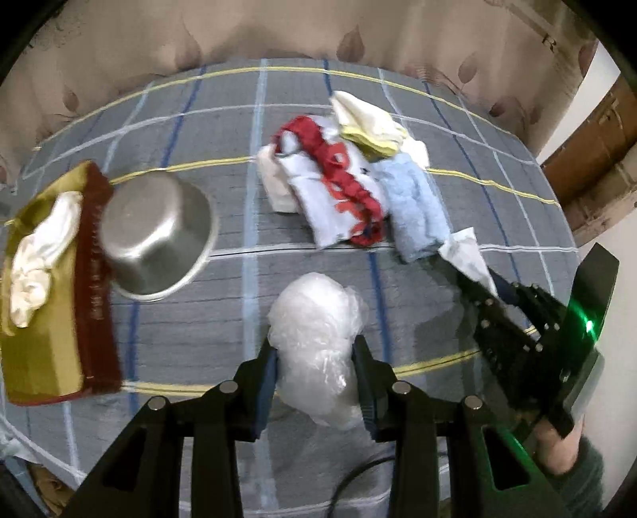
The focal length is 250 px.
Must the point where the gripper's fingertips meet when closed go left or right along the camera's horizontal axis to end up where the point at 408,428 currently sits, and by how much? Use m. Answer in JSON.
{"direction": "right", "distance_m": 0.027}

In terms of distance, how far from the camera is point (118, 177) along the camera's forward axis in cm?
20.4

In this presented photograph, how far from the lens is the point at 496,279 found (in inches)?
7.40

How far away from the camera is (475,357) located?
7.48 inches

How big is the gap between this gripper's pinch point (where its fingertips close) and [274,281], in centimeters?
7.3

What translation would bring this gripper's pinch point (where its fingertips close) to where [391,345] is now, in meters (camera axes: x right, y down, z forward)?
(0.063, 0.022, 0.053)

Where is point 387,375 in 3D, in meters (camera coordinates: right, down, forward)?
(0.028, 0.039, 0.085)

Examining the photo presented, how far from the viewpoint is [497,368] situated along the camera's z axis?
0.130m

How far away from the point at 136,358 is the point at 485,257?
1.186 feet

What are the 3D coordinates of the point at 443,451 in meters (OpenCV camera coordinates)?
(0.110, 0.151, 0.146)

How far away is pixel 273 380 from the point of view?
0.098 m

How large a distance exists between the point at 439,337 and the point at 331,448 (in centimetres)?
13.0

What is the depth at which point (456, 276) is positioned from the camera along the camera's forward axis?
216 millimetres

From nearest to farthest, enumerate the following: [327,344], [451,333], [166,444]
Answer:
[166,444] < [327,344] < [451,333]

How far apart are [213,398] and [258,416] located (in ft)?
0.054

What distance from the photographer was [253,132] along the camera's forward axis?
0.245m

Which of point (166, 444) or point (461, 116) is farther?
point (461, 116)

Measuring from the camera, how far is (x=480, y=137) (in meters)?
0.335

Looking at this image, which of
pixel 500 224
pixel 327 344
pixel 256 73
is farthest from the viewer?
pixel 256 73

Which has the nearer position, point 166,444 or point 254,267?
point 166,444

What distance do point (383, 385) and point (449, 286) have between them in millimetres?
171

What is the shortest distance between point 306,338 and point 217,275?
0.110 m

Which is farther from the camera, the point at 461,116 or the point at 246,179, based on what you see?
the point at 461,116

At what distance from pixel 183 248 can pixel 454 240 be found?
0.774 ft

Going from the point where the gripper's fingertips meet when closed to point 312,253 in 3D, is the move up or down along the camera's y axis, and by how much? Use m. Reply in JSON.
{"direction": "up", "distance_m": 0.052}

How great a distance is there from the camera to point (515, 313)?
219mm

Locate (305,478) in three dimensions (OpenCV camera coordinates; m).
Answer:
(-0.007, 0.154, 0.137)
